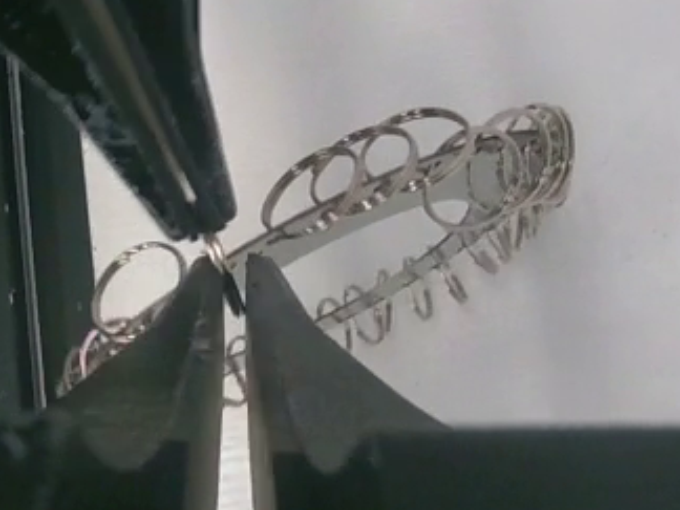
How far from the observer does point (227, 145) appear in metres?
0.339

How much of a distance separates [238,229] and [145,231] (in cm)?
4.0

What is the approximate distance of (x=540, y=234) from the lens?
318 mm

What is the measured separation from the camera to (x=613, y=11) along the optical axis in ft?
1.058

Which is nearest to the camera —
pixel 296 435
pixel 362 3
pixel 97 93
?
pixel 296 435

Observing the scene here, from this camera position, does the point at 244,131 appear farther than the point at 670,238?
Yes

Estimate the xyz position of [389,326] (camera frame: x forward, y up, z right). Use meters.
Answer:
(0.322, -0.027, 0.018)

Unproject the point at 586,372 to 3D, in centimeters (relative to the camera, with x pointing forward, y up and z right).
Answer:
(31.1, -4.2, 8.8)

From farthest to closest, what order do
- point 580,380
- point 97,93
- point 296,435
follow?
point 580,380 > point 97,93 > point 296,435

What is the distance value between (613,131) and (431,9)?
0.280ft

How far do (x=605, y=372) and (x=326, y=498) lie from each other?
284 millimetres

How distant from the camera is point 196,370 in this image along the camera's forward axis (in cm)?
9.3

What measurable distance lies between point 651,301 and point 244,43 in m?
0.188

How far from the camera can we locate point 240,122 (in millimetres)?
339

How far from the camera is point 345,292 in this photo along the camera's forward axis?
0.325 metres

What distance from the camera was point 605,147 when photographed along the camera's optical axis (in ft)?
1.044

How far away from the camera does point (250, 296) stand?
0.412ft

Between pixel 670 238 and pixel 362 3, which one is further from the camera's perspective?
pixel 362 3

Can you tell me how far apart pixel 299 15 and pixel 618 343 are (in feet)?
0.585

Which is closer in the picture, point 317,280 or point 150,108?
point 150,108

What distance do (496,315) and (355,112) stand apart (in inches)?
3.79

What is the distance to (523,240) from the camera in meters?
0.317

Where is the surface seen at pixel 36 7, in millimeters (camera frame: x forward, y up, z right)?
(94, 30, -37)
